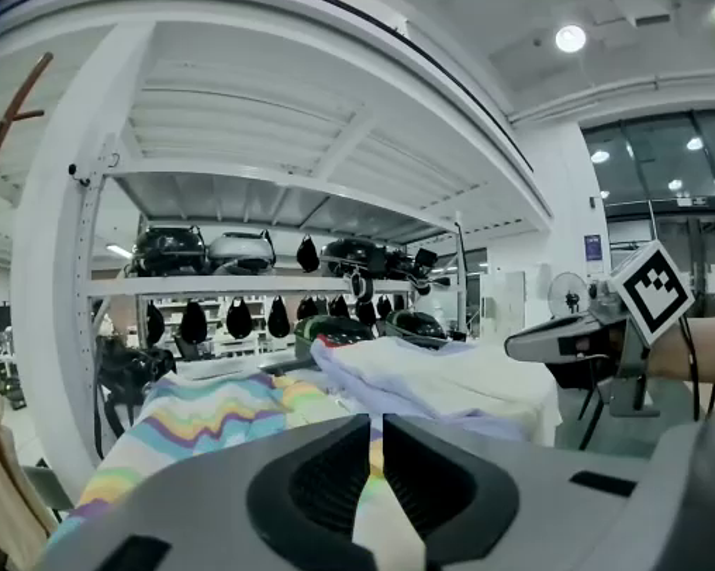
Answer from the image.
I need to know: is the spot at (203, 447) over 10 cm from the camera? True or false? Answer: True
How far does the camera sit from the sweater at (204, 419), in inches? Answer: That's 10.1 in.
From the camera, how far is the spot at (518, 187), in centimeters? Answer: The depth is 216.0 cm.
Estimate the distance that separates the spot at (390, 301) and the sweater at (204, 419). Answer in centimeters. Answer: ~175.9 cm
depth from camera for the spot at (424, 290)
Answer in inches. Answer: That's 45.0 in.
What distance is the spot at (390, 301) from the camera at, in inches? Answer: About 75.9 in from the camera.
